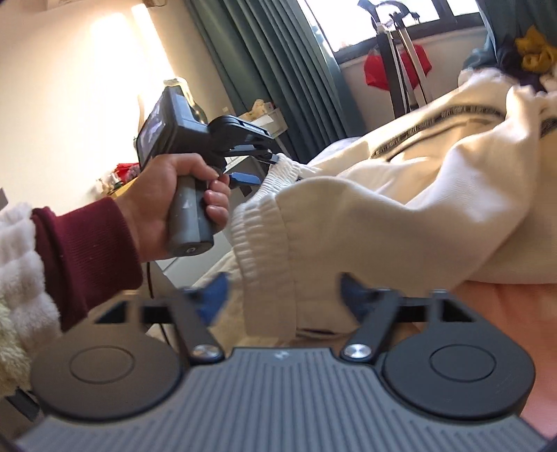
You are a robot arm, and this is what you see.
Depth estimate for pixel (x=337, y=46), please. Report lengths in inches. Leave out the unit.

55.6

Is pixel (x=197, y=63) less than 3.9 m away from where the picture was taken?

yes

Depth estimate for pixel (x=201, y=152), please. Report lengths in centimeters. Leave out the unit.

27.1

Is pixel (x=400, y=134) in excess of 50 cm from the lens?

no

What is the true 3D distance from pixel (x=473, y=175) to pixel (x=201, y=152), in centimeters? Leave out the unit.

26.8

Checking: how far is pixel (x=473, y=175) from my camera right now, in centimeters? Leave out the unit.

16.5

